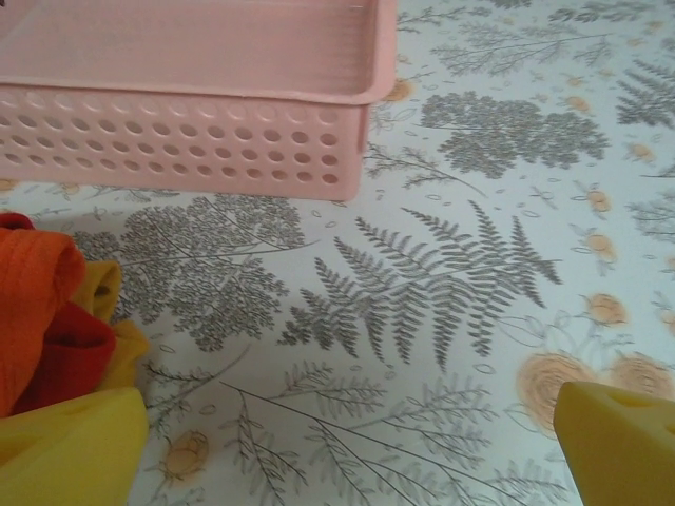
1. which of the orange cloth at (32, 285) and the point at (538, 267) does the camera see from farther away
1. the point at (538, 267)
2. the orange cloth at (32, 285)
1.
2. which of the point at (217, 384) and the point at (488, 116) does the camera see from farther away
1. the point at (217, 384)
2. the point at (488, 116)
2.
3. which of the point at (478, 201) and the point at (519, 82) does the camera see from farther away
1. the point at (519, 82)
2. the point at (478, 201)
1.
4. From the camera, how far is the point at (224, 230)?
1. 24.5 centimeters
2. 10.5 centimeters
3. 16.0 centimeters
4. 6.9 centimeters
1.
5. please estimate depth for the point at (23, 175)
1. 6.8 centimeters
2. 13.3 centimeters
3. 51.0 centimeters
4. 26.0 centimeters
4.
